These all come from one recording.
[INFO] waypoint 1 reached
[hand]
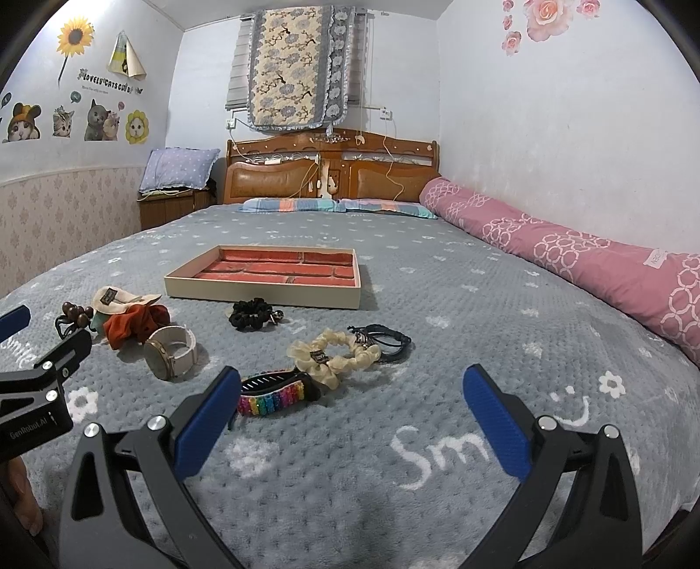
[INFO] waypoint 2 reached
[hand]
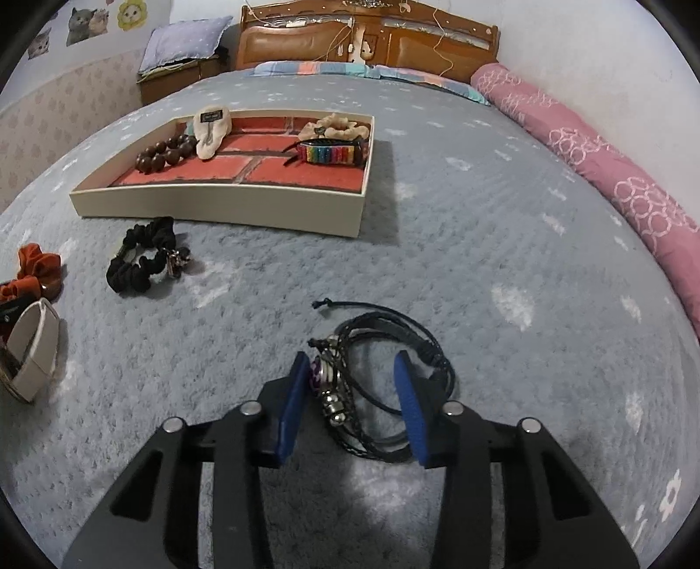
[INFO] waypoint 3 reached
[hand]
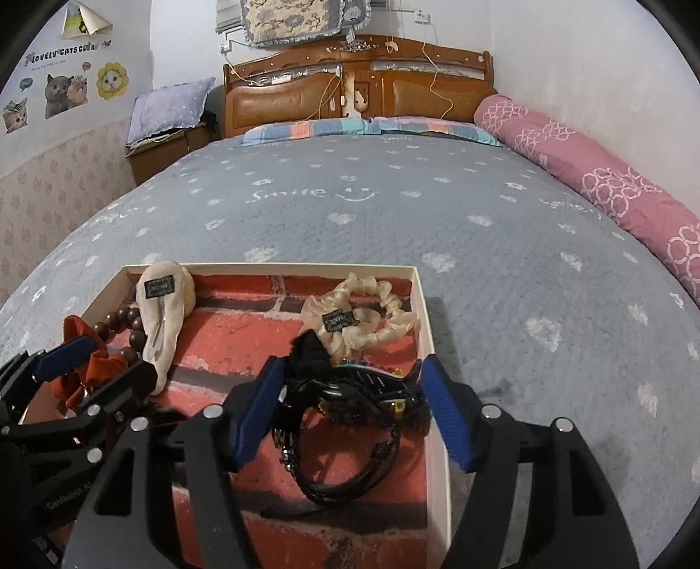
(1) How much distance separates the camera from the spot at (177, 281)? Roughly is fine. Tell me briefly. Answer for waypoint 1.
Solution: 376 mm or so.
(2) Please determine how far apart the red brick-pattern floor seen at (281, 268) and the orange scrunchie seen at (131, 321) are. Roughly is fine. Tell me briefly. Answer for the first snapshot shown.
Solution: My estimate is 347 mm.
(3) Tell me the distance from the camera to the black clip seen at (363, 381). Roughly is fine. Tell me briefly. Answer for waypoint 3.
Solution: Maybe 138 mm.
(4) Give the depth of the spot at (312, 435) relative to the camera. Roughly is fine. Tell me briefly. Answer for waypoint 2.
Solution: The camera is 101 mm from the spot at (312, 435).
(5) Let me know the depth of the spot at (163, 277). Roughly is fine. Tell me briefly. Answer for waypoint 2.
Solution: Around 148 mm.
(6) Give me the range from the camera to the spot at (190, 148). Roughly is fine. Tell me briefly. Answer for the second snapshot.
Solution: It's about 259 mm away.
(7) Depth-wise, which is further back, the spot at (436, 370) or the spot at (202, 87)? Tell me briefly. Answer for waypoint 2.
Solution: It's the spot at (202, 87).
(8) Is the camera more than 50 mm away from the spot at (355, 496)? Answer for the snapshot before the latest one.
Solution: Yes.
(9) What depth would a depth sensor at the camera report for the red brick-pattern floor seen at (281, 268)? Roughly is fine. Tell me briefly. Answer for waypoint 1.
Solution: It's roughly 554 mm from the lens.
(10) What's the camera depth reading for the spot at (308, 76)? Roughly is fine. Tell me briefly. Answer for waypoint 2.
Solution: Roughly 951 mm from the viewpoint.
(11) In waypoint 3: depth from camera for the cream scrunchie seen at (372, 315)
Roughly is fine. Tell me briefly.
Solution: 200 mm or so.
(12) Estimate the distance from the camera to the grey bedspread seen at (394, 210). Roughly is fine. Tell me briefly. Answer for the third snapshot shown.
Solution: Approximately 392 mm.
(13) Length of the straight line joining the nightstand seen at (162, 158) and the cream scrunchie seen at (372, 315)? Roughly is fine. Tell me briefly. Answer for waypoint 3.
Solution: It comes to 1864 mm.
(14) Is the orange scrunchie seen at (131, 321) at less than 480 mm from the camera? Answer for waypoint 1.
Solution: Yes.
